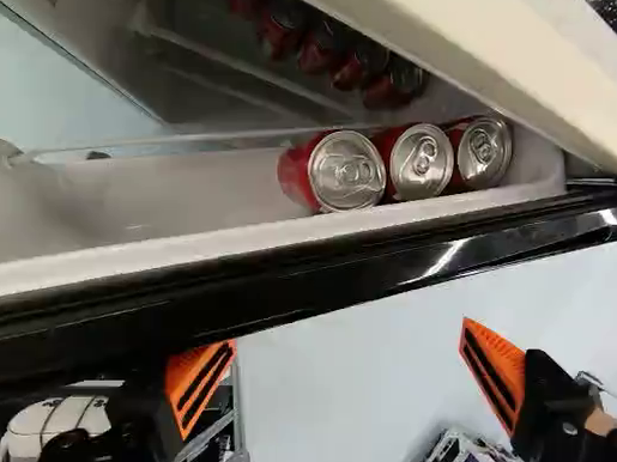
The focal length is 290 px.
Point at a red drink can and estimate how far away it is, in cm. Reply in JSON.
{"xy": [366, 60], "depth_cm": 38.0}
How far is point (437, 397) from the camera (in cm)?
144.1
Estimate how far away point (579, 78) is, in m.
0.139
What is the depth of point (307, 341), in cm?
105.9
